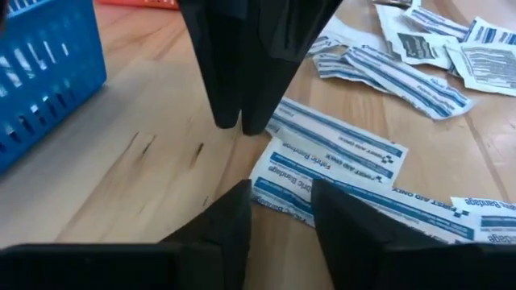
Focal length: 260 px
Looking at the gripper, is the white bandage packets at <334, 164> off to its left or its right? right
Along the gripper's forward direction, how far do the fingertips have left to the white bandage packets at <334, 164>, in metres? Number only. 0.018
